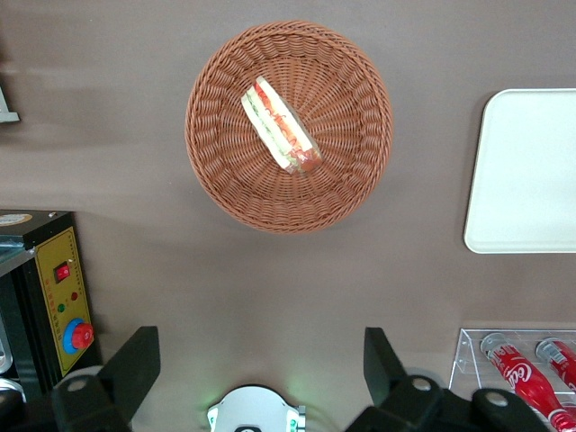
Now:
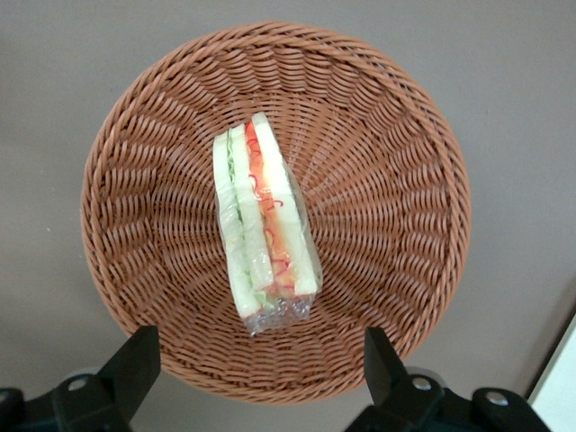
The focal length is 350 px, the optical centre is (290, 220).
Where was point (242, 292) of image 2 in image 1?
[280, 157]
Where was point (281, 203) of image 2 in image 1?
[284, 116]
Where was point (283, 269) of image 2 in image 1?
[294, 142]
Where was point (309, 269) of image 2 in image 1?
[306, 139]
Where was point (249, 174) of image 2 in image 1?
[265, 108]
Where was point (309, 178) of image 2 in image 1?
[297, 102]
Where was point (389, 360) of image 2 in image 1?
on the gripper
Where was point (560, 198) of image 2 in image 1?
[447, 60]
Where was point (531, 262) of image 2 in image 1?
[444, 105]
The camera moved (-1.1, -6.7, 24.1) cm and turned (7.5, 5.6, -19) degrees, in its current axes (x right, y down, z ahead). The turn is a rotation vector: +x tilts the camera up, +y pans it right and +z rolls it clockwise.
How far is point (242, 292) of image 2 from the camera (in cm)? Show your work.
Same point in image 1: (280, 157)
Lens distortion: small
Corrected for the turn = (280, 157) rotated by (-7.5, -5.6, 19) degrees = (260, 197)
Disparity in y = 197 - 292 = -95 px
Pixels from centre = 197 - 220 = -23 px
Depth = (focal length · move down - pixels from centre · move ahead) / disparity = (350 · (-6.7) - (-23) · 24.1) / (-95) = (-2345 - (-554.3)) / (-95) = -1790.7 / (-95) = 18.8 cm
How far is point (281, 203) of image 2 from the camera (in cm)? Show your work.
Same point in image 1: (284, 116)
Lens distortion: small
Corrected for the turn = (284, 116) rotated by (-7.5, -5.6, 19) degrees = (277, 161)
Disparity in y = 161 - 203 = -42 px
Pixels from centre = 161 - 220 = -59 px
Depth = (focal length · move down - pixels from centre · move ahead) / disparity = (350 · (-6.7) - (-59) · 24.1) / (-42) = (-2345 - (-1421.9)) / (-42) = -923.1 / (-42) = 22.0 cm
